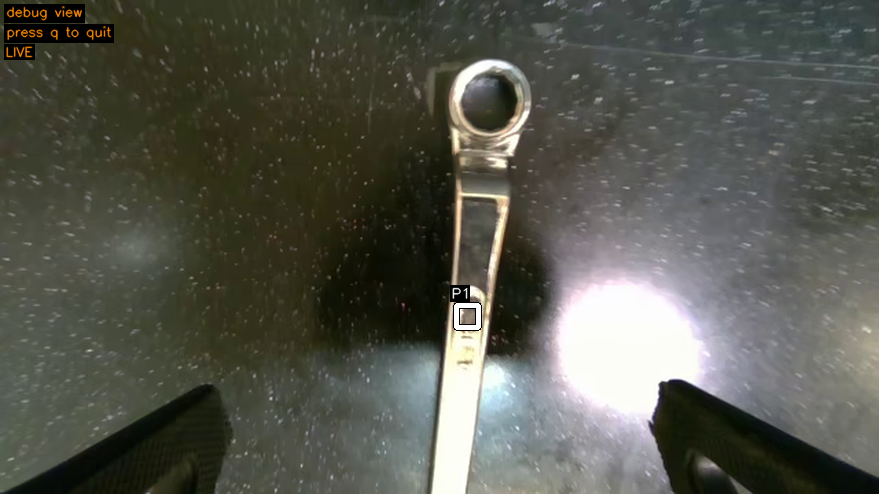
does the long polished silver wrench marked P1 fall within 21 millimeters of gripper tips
No
